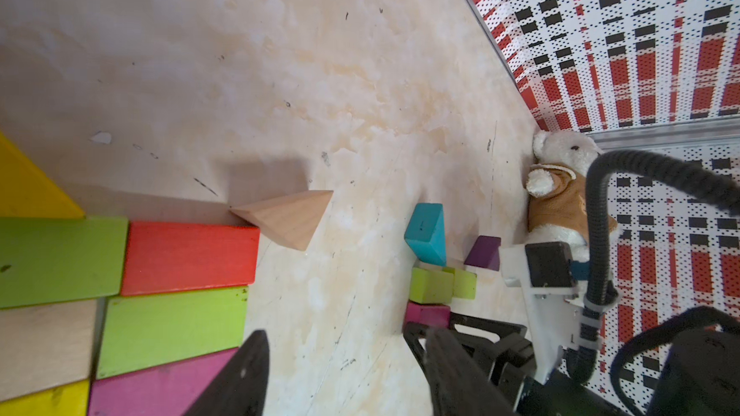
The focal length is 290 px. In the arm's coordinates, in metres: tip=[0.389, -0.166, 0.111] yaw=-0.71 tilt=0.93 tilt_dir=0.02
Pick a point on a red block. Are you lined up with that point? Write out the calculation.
Red block: pixel (190, 258)
Going straight down, the gripper lands at: (241, 296)
Gap right in the picture ≈ -0.025 m
Gap up in the picture ≈ 0.022 m
Picture right, in the arm's axes = (cos(yaw), sin(yaw)) = (cos(-0.71), sin(-0.71)) = (0.758, -0.652)
Picture up, in the arm's axes = (-sin(yaw), cos(yaw)) = (0.652, 0.758)
Move = gap right * picture right + gap up * picture up = -0.025 * (0.758, -0.652) + 0.022 * (0.652, 0.758) = (-0.005, 0.033) m
Goal = tip + move = (0.389, -0.166) + (-0.005, 0.033) = (0.384, -0.133) m
Length of the move = sqrt((-0.005)^2 + 0.033^2) = 0.033 m
Lined up (within 0.02 m)? 0.033 >= 0.02, so no
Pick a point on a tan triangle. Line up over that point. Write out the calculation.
Tan triangle: pixel (288, 218)
Going straight down, the gripper lands at: (241, 296)
Gap right in the picture ≈ 0.019 m
Gap up in the picture ≈ 0.039 m
Picture right, in the arm's axes = (cos(yaw), sin(yaw)) = (cos(-0.71), sin(-0.71)) = (0.758, -0.652)
Picture up, in the arm's axes = (-sin(yaw), cos(yaw)) = (0.652, 0.758)
Move = gap right * picture right + gap up * picture up = 0.019 * (0.758, -0.652) + 0.039 * (0.652, 0.758) = (0.040, 0.017) m
Goal = tip + move = (0.389, -0.166) + (0.040, 0.017) = (0.429, -0.149) m
Length of the move = sqrt(0.040^2 + 0.017^2) = 0.043 m
Already lined up (within 0.02 m)? 0.043 >= 0.02, so no
